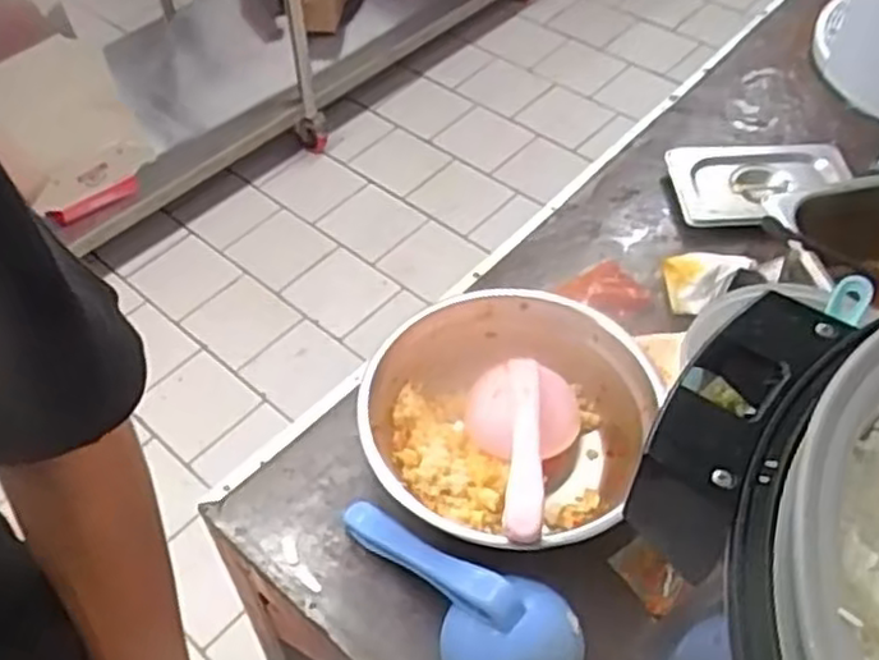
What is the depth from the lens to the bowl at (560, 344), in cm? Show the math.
Edge pixels: (355, 400), (662, 400)
Real size across the view ≈ 24.6 cm
Size in the image = 662 − 355 = 307 px
Focal length ≈ 850 px
Depth = focal length × real size / size in the image = 850 × 24.6 / 307 = 68.1 cm
